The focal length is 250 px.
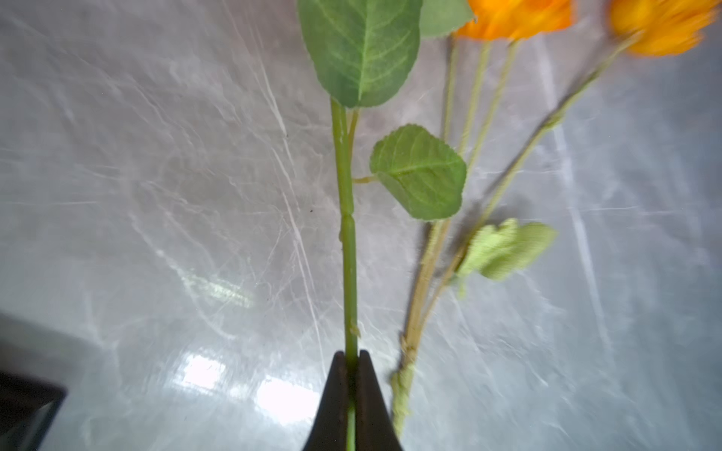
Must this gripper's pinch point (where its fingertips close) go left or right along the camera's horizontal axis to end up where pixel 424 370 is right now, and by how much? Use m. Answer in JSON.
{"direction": "right", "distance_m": 0.051}

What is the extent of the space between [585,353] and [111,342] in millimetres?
328

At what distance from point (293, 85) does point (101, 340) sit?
0.546 feet

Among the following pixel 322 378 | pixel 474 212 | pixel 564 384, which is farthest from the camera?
pixel 564 384

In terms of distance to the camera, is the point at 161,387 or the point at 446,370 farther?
the point at 446,370

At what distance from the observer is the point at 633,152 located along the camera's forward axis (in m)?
0.211

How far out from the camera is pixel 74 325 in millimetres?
130

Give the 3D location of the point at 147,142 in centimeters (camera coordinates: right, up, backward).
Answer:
(-10.9, 3.9, -13.5)

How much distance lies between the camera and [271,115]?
148 mm

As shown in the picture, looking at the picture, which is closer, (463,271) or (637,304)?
(463,271)

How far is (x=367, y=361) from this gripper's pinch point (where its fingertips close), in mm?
13

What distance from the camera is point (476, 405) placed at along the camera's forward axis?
183 millimetres

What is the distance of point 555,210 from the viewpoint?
195 mm

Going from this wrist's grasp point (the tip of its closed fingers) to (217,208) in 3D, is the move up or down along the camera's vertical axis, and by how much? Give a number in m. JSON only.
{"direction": "up", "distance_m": 0.057}

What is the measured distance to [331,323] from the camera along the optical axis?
0.158 m

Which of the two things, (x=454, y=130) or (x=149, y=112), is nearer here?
(x=149, y=112)

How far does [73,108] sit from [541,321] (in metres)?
0.321

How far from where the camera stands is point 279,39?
0.148 meters

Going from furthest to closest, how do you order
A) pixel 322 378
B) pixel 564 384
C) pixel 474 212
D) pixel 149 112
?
pixel 564 384 > pixel 474 212 > pixel 322 378 > pixel 149 112

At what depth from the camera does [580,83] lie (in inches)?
7.76

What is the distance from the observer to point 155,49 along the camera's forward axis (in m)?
0.135

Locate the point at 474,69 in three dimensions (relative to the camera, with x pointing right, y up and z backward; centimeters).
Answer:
(8.6, 9.9, -17.6)

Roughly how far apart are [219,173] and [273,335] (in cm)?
9.4

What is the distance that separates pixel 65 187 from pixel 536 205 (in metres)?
0.292

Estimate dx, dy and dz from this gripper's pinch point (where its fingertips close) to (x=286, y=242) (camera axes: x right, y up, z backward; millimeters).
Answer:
(-38, 39, -58)

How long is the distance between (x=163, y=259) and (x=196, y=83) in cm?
9.2

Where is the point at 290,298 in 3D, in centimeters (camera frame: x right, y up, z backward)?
(-3.7, -4.4, -15.3)
